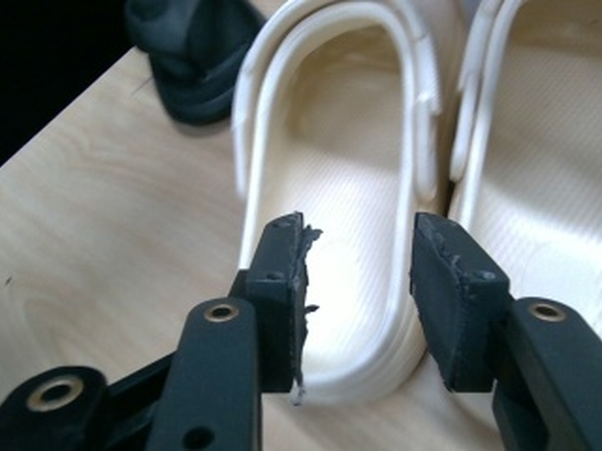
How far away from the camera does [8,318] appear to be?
0.29 metres

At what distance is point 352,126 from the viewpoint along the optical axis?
21.9cm

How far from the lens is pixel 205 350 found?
0.06m

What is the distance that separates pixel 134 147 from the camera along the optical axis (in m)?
0.35

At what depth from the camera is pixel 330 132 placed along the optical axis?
223 millimetres

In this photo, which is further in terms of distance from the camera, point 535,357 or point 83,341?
point 83,341

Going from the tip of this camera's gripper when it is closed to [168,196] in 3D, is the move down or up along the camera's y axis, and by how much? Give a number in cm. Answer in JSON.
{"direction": "up", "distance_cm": 2.8}

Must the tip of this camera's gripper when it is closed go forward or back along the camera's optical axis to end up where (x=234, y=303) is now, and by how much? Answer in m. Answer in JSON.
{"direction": "back", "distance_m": 0.038}

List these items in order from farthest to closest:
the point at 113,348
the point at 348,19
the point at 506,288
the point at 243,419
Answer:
1. the point at 113,348
2. the point at 348,19
3. the point at 506,288
4. the point at 243,419

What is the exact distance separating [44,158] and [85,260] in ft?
0.49

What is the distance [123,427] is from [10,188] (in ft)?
1.30

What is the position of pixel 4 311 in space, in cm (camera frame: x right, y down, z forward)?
(-20.5, 5.9, 29.5)

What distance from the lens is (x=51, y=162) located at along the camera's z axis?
0.38m

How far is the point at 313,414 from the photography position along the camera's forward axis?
18.9cm

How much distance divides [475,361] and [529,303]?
0.050 feet

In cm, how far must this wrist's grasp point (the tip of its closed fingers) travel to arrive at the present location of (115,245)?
23.3

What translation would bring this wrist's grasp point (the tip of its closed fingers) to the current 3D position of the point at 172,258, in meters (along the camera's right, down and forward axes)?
(-0.098, 0.015, 0.158)

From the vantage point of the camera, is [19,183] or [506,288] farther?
[19,183]

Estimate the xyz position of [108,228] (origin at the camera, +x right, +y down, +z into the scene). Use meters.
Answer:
(-0.140, 0.002, 0.306)

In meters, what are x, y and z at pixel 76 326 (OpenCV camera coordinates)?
(-0.141, 0.063, 0.266)

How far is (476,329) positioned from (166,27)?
1.113 feet

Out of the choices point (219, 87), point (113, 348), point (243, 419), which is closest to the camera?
point (243, 419)

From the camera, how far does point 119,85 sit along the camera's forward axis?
0.42 metres

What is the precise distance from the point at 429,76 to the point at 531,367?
0.13 metres

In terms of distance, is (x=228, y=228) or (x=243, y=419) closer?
(x=243, y=419)

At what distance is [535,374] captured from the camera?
0.06 metres

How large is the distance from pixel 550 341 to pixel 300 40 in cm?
17.6
